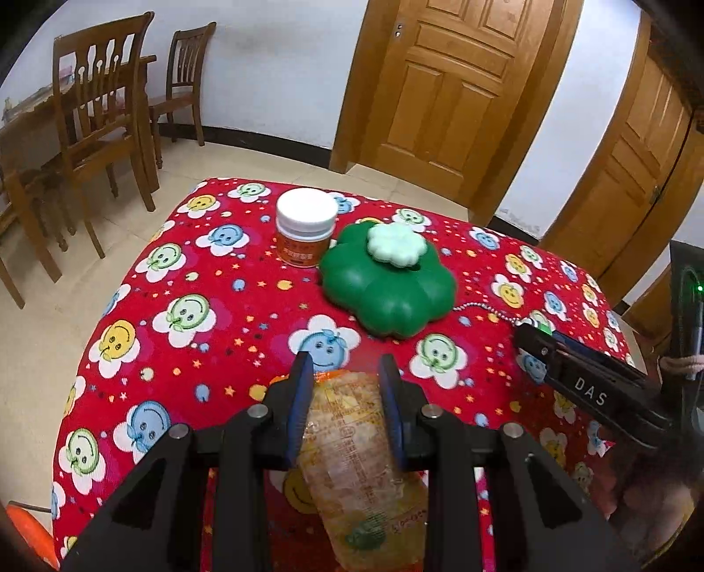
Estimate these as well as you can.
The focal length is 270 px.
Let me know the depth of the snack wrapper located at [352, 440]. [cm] The camera is 8.9 cm from the snack wrapper located at [352, 440].
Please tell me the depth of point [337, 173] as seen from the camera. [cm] The depth is 146.8 cm.
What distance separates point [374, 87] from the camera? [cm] It's roughly 119.3 cm from the lens.
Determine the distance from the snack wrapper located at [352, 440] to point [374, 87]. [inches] About 64.1 in.
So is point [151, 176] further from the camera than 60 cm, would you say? yes
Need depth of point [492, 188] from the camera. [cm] I'd estimate 123.6 cm.
